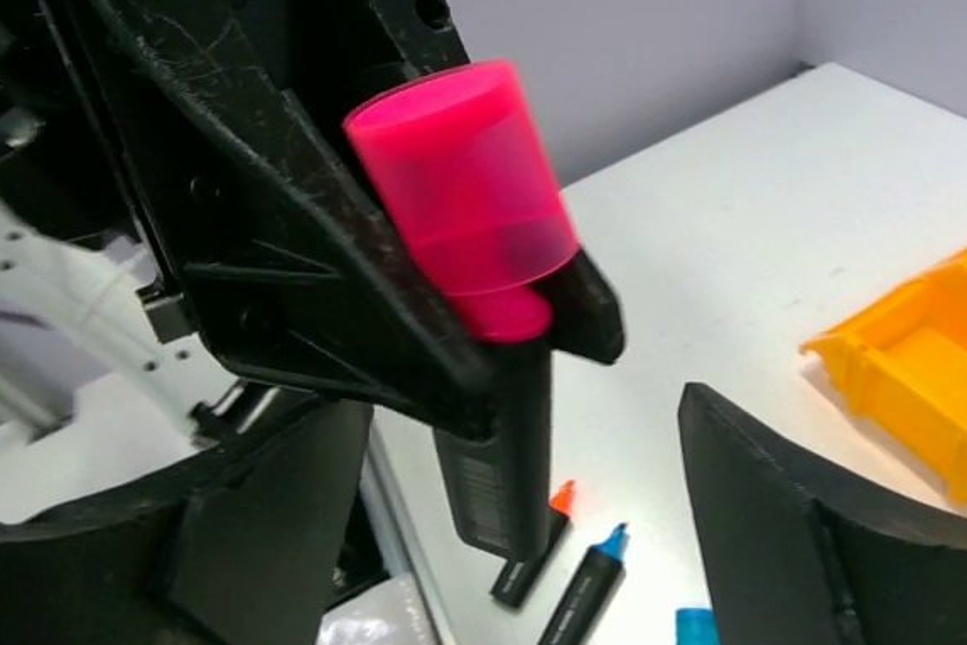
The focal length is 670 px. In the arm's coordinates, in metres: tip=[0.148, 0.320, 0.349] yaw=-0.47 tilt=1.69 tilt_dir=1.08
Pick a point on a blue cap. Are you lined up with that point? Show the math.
Blue cap: pixel (694, 622)
Where the gripper would land if lowered straight down: (520, 397)
Gap right in the picture ≈ 0.023 m
Gap up in the picture ≈ 0.074 m (measured parallel to the ground, though from here the point appears below the landing spot)
Picture right, in the arm's axes = (cos(yaw), sin(yaw)) = (cos(-0.47), sin(-0.47)) = (0.892, -0.453)
Picture up, in the arm's axes = (-sin(yaw), cos(yaw)) = (0.453, 0.892)
Move = gap right * picture right + gap up * picture up = 0.023 * (0.892, -0.453) + 0.074 * (0.453, 0.892) = (0.054, 0.056) m
Target = tip + move = (0.148, 0.320) + (0.054, 0.056) = (0.202, 0.376) m
Distance to move = sqrt(0.054^2 + 0.056^2) = 0.078 m
Lined up (within 0.02 m)? 0.078 >= 0.02, so no
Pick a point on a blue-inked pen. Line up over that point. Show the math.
Blue-inked pen: pixel (586, 596)
Where the gripper would land if lowered straight down: (520, 397)
Gap right in the picture ≈ -0.044 m (measured parallel to the ground, though from here the point appears right of the landing spot)
Gap up in the picture ≈ 0.094 m (measured parallel to the ground, though from here the point appears below the landing spot)
Picture right, in the arm's axes = (cos(yaw), sin(yaw)) = (cos(-0.47), sin(-0.47)) = (0.892, -0.453)
Picture up, in the arm's axes = (-sin(yaw), cos(yaw)) = (0.453, 0.892)
Move = gap right * picture right + gap up * picture up = -0.044 * (0.892, -0.453) + 0.094 * (0.453, 0.892) = (0.003, 0.104) m
Target = tip + move = (0.148, 0.320) + (0.003, 0.104) = (0.151, 0.424) m
Distance to move = sqrt(0.003^2 + 0.104^2) = 0.104 m
Lined up already (within 0.02 m)? 0.104 >= 0.02, so no
